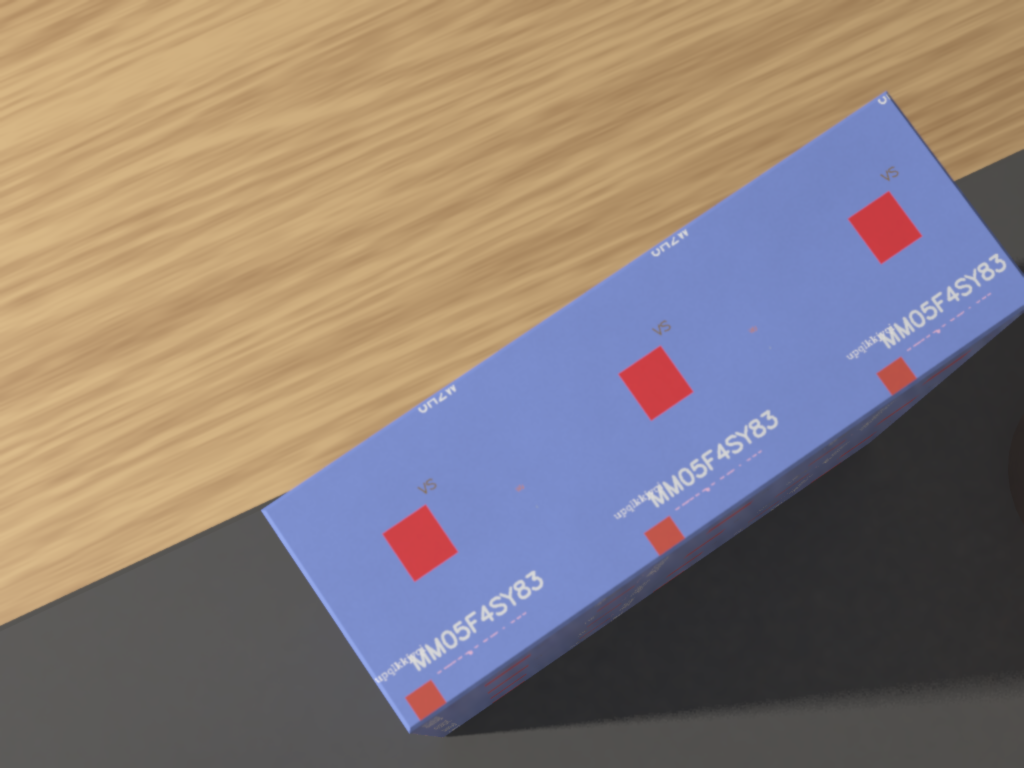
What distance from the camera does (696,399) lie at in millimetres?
413

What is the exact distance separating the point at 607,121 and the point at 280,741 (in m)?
0.972

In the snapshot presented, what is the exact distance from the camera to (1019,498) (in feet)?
1.990

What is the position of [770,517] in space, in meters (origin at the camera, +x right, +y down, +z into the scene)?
(0.078, 0.040, 0.613)

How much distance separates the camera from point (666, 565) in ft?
1.514

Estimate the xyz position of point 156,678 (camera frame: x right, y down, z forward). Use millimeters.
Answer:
(-106, 88, 604)

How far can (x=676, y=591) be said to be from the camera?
0.609m

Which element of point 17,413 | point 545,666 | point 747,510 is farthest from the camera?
point 17,413

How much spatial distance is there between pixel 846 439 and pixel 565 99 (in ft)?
3.564

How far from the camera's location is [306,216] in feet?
4.926

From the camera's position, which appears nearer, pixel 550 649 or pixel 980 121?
pixel 550 649

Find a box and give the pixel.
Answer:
(650, 419)

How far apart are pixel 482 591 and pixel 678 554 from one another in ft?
0.191

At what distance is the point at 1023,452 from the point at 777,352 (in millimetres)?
209

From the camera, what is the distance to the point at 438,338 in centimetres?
148.5

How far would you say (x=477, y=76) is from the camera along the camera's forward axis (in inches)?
59.87

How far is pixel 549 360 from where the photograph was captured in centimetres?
41.4
